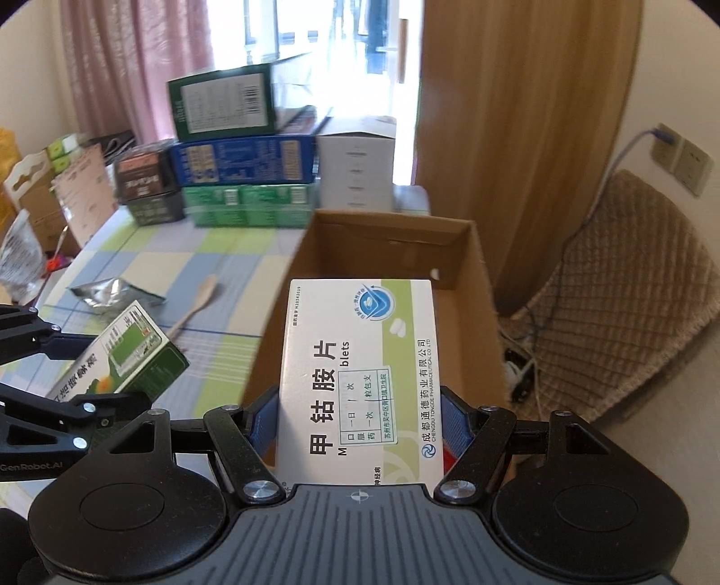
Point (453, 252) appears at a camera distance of 45 cm.
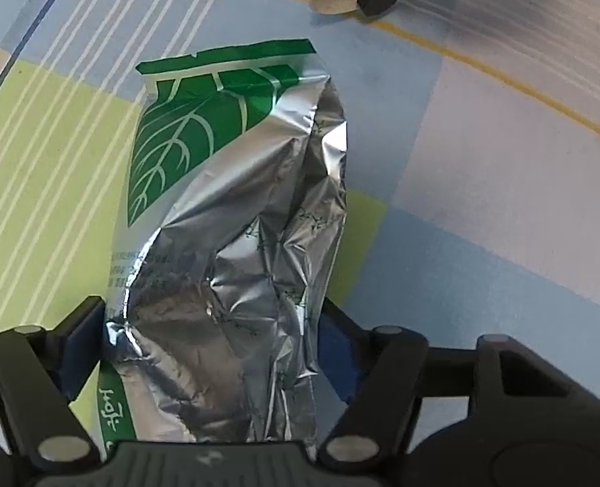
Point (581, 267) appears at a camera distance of 18 cm.
